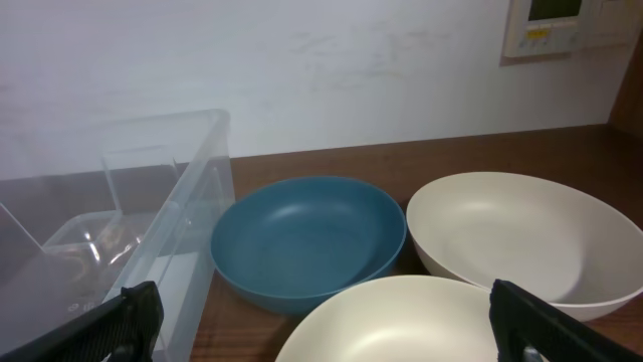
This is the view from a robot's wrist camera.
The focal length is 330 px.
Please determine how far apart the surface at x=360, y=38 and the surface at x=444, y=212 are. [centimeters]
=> ~31.7 cm
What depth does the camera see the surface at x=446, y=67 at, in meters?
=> ~0.555 m
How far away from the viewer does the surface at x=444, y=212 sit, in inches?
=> ~15.1 in
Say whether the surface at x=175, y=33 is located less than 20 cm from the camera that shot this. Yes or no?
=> no
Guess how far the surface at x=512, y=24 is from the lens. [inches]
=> ~20.5 in
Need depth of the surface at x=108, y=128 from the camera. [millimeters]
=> ~422 mm
